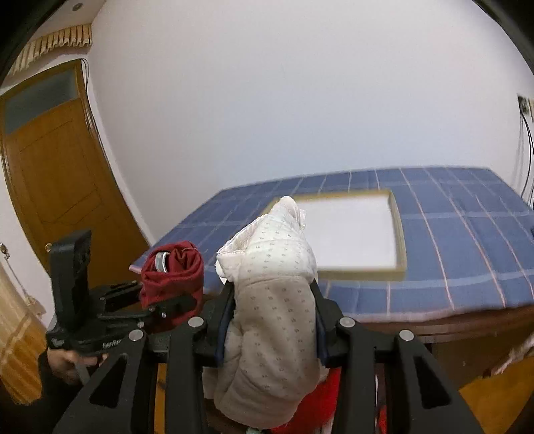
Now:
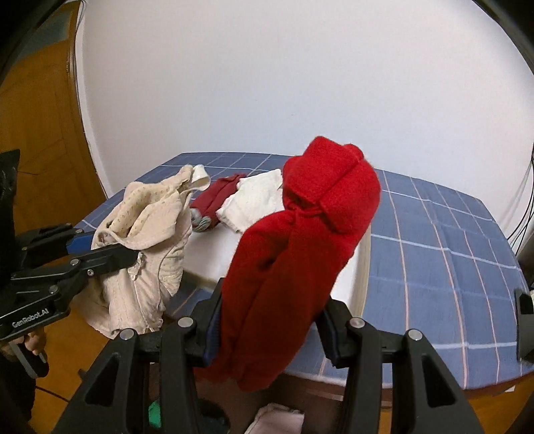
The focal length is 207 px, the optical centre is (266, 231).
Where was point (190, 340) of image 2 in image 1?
on the gripper
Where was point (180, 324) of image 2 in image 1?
on the gripper
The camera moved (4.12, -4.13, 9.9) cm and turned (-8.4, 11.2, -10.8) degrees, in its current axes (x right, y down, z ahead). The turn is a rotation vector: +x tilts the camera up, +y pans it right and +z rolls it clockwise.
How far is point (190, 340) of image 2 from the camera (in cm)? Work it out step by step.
Same point in image 1: it moves with the camera, so can't triangulate
Depth by eye: about 7.0 cm
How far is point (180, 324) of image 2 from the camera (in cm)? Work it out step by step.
Same point in image 1: it moves with the camera, so can't triangulate
Depth by eye: about 7.4 cm
